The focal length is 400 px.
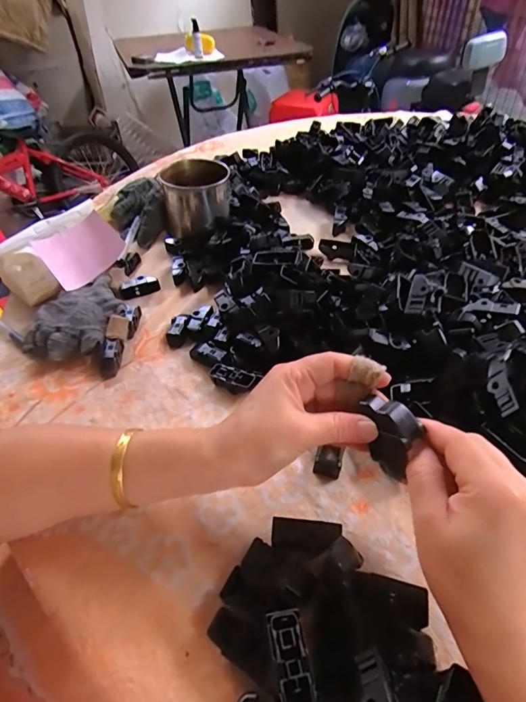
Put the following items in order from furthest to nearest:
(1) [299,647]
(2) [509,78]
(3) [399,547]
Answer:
(2) [509,78] > (3) [399,547] > (1) [299,647]

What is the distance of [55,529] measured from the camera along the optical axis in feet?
1.003

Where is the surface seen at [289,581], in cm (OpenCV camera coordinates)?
(1.7, 15.4, 26.7)

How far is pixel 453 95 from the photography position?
175.2cm

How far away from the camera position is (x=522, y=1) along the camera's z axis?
1859 mm

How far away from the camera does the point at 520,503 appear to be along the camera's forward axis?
0.200 m

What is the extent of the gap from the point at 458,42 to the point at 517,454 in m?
2.735

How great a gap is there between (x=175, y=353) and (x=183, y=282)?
11.8 cm

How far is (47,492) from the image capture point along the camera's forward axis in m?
0.270

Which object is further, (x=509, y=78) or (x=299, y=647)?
(x=509, y=78)

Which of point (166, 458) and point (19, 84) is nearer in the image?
point (166, 458)

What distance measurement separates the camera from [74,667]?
0.830 feet

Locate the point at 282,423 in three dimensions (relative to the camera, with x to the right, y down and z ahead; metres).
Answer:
(0.012, 0.046, 0.254)

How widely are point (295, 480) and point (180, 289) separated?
286mm

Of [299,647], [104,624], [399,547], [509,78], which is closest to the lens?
[299,647]

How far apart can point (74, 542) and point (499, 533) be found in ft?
0.931

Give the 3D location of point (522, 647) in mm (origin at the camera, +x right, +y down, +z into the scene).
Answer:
(121, 138, 187)

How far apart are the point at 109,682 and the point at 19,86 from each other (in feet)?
9.039

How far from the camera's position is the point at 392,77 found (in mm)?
2060

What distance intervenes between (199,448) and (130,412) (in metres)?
0.146

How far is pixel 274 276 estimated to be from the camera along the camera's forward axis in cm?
44.8

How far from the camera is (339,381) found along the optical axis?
28.3 centimetres

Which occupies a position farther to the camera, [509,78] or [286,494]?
[509,78]
